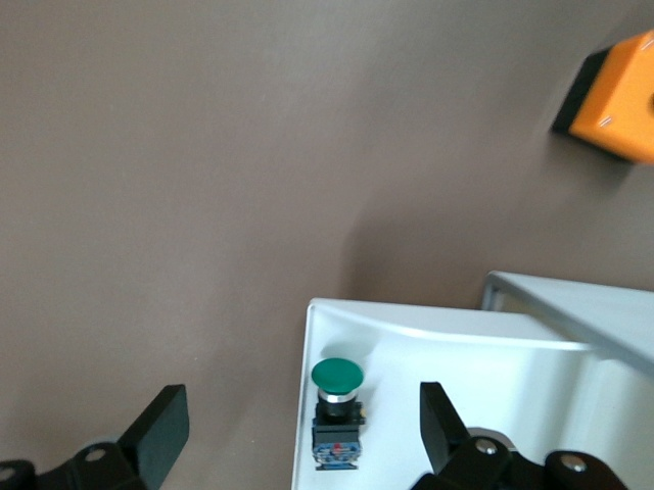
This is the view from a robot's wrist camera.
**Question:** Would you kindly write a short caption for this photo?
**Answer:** A green push button stands in a white bin below the robot's view, with an orange and black object nearby.

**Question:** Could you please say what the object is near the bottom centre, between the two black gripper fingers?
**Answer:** A green push button

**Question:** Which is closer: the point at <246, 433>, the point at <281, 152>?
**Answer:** the point at <281, 152>

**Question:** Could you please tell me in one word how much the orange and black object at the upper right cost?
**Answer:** Unknown

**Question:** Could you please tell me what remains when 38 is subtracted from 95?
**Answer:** Subtracting 38 from 95 leaves 57.

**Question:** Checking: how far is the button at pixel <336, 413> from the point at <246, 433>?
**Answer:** about 173 millimeters

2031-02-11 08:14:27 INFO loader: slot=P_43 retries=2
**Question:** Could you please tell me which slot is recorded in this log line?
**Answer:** The slot recorded in the log line is P_43.

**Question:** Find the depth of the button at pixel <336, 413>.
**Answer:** about 286 millimeters

